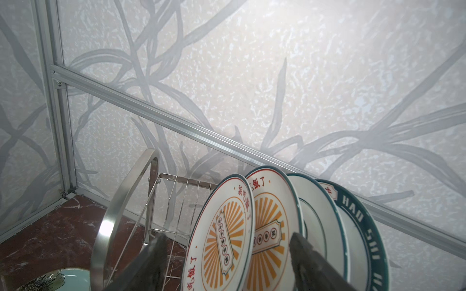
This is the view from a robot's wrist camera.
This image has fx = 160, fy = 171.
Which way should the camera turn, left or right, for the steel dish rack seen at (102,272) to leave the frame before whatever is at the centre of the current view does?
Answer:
right
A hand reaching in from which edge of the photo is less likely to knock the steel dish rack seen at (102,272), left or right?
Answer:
right
